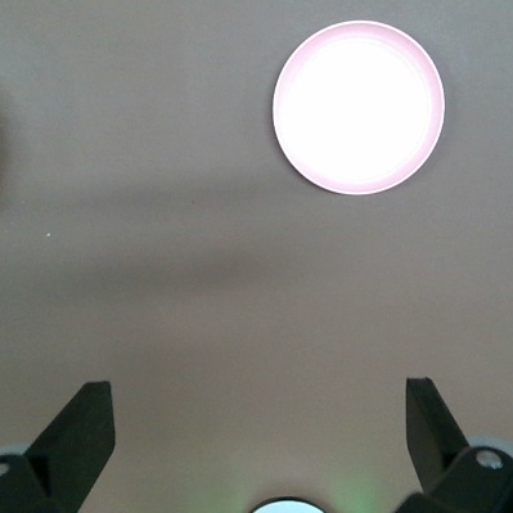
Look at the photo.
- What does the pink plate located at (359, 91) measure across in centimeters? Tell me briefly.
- Approximately 19.6 centimeters.
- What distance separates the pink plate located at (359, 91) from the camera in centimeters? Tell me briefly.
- 57.9 centimeters from the camera.
